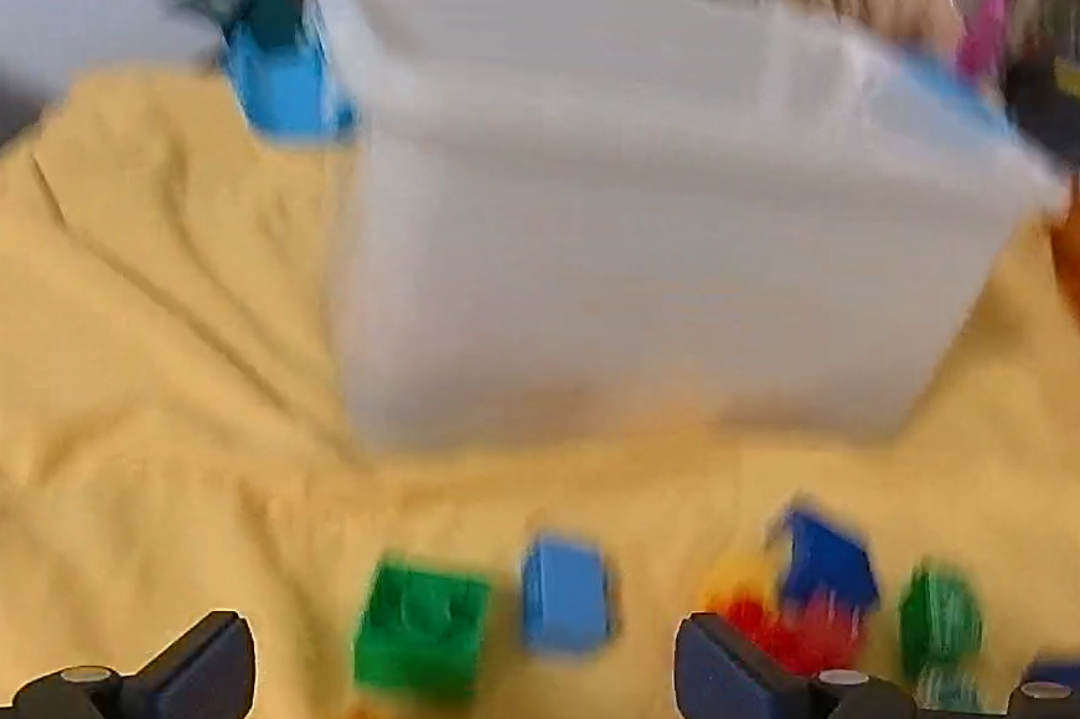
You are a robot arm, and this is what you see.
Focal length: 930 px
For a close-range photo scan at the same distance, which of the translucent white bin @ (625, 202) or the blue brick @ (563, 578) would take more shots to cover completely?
The translucent white bin.
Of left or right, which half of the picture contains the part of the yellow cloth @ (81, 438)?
Left.
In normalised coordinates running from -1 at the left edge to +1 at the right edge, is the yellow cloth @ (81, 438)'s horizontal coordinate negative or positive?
Negative.
